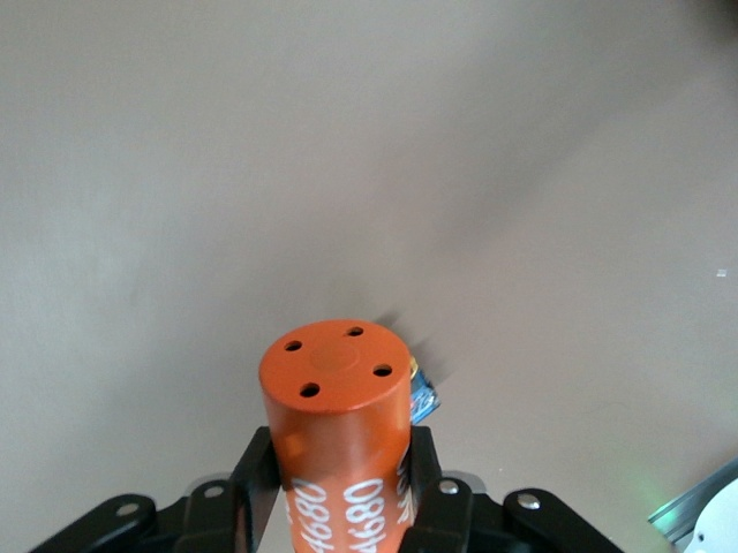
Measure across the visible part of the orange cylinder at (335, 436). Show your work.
Real span ≈ 4.0 cm
Edge pixels: (273, 437), (409, 436)
Span in the image = √((409 - 273)² + (437 - 436)²) = 136 px
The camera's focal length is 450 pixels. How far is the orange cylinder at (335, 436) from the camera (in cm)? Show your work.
Distance = focal length × real span / span in the image = 450 × 4.0 / 136 = 13.2 cm
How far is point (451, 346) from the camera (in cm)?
34.8
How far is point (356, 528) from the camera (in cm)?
13.2
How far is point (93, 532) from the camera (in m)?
0.097
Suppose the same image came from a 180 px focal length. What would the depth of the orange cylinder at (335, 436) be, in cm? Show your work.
Distance = focal length × real span / span in the image = 180 × 4.0 / 136 = 5.3 cm
